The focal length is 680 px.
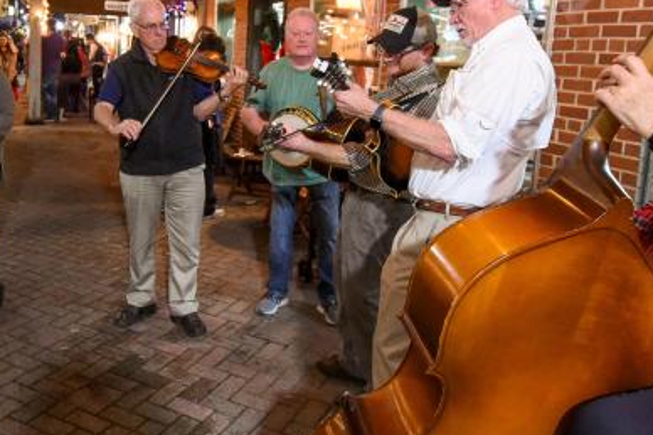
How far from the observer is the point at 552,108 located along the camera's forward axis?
2.75 meters

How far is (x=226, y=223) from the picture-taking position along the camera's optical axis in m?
7.45

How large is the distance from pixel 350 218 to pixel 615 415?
6.55ft

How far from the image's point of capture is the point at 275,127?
3.78 meters

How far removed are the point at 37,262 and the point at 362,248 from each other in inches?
130

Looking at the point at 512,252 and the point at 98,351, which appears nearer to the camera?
the point at 512,252

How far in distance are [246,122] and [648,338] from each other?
3085mm

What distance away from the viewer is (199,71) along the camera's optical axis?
14.2 feet

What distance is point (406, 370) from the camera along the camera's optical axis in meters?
2.21

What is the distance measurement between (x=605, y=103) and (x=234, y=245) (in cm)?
515

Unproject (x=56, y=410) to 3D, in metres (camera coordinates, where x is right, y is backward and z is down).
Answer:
(-1.42, -3.47, 0.99)

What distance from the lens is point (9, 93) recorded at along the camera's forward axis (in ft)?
15.9

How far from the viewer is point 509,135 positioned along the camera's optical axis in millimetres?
2671

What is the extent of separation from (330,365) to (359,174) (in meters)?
1.20

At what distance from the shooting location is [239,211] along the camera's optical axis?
802cm

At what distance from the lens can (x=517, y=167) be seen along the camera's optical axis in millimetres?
2869

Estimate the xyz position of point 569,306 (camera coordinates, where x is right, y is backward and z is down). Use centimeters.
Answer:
(61, -191, 22)

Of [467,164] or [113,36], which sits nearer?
[467,164]

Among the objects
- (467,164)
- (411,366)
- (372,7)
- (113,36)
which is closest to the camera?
(411,366)

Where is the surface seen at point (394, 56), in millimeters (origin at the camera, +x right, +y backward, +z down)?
(371, -3942, -949)

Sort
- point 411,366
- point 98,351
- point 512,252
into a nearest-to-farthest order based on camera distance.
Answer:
point 512,252 < point 411,366 < point 98,351

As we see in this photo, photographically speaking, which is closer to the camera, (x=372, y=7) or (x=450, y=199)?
(x=450, y=199)

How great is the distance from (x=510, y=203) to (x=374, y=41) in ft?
6.71
